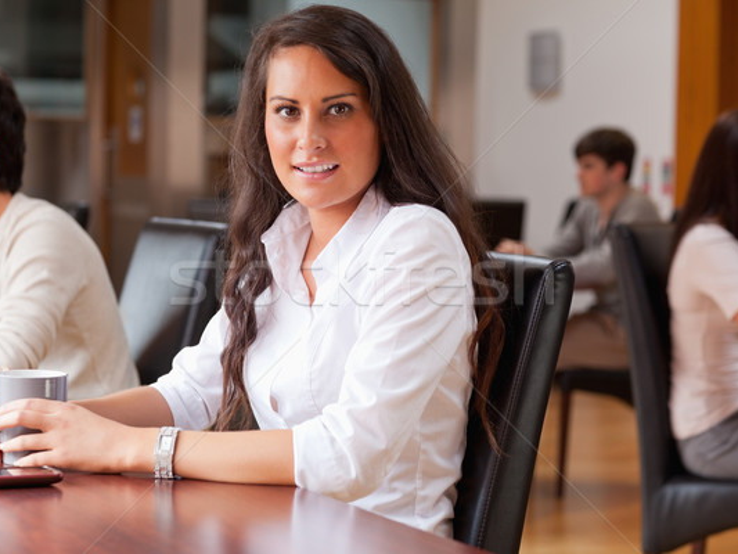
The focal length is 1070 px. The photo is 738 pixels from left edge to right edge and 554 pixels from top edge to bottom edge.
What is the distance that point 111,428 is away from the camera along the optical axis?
1087 mm

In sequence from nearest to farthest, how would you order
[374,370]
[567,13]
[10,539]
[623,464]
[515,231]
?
[10,539], [374,370], [623,464], [515,231], [567,13]

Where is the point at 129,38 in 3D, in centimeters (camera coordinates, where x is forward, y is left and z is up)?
(661, 149, 148)

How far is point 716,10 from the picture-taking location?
4961 mm

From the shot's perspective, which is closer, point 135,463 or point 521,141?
point 135,463

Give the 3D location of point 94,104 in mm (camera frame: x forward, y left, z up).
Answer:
(6586, 1694, 1065)

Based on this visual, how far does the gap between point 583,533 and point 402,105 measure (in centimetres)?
207

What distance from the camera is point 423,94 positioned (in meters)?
1.38

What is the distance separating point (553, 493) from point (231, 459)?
8.84ft

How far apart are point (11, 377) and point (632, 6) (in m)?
4.95

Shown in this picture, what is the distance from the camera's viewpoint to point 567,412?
3.62 meters

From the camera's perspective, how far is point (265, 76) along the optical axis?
54.4 inches

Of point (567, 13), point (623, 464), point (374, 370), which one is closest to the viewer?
point (374, 370)

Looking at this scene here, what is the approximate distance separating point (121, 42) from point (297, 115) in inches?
221

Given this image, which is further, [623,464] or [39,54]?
[39,54]

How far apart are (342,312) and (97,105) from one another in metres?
5.69

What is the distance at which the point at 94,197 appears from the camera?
21.7 feet

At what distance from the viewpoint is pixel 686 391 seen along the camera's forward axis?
2.28 m

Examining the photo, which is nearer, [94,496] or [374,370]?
[94,496]

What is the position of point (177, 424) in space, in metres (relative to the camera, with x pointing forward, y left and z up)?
(1.40, 0.25, -0.19)

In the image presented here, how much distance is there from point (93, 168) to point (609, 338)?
13.3ft

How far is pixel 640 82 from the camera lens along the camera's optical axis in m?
5.57

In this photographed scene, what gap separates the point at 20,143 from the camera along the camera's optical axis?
2095mm
